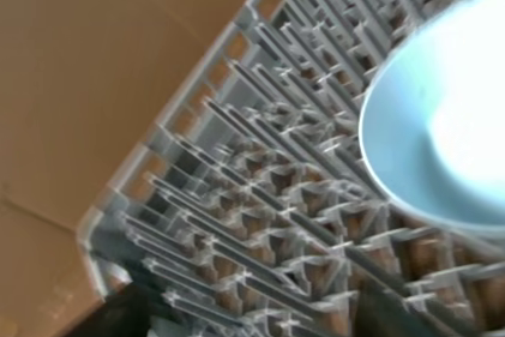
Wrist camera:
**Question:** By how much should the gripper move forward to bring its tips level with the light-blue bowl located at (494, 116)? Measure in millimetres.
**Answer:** 122 mm

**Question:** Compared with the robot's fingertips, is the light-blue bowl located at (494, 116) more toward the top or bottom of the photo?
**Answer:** Top

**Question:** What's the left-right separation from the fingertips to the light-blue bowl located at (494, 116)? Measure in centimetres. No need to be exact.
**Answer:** Right: 13 cm

